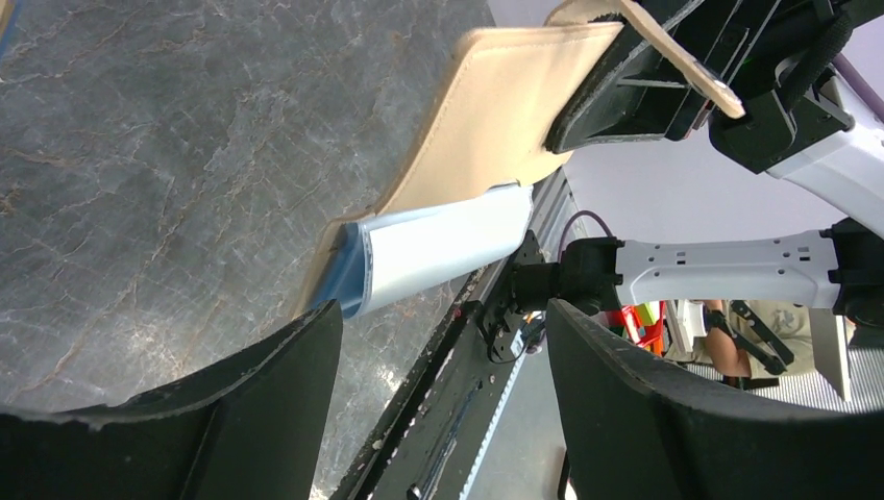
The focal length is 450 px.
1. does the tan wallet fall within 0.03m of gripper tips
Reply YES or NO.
NO
